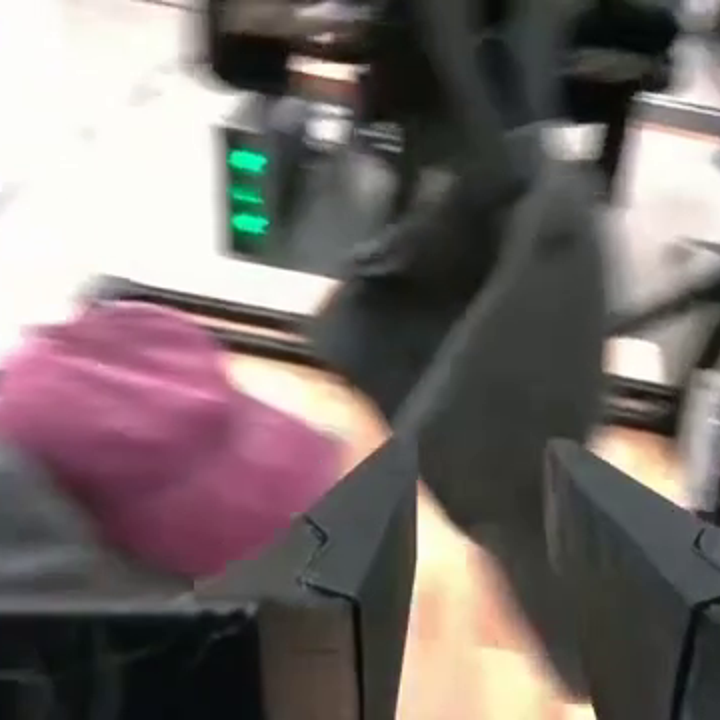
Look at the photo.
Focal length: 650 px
For the fingers to line up with the hat at (193, 469), the hand should shift 15.0 cm to the left.
The z-distance from the camera to the hat at (193, 469) is 39.3 cm.
